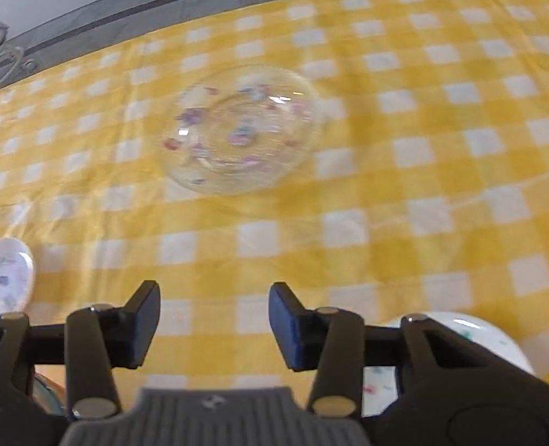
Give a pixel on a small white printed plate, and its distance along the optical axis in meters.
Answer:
[1,282], 0.326 meters

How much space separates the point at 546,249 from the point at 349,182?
0.531 feet

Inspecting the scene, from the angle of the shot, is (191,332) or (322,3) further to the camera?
(322,3)

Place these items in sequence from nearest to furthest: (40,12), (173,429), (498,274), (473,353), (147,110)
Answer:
1. (173,429)
2. (473,353)
3. (498,274)
4. (147,110)
5. (40,12)

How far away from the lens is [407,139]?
1.036 ft

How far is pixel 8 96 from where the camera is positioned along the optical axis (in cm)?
49.5

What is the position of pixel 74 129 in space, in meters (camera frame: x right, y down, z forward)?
(-0.224, -0.105, 0.414)

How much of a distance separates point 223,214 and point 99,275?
11.5 centimetres

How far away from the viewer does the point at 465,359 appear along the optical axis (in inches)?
3.00

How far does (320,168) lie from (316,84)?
0.10 metres

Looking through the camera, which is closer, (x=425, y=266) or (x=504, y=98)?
(x=425, y=266)

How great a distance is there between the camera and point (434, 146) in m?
0.31

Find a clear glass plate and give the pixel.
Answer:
(241,130)

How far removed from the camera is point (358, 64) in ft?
1.21

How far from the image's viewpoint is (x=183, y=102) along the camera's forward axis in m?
0.39

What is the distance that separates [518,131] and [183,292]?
30.2 centimetres

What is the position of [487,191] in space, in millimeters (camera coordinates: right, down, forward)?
(163, -21, 279)

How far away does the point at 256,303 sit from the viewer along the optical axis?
0.28m

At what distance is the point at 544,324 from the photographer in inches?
8.85
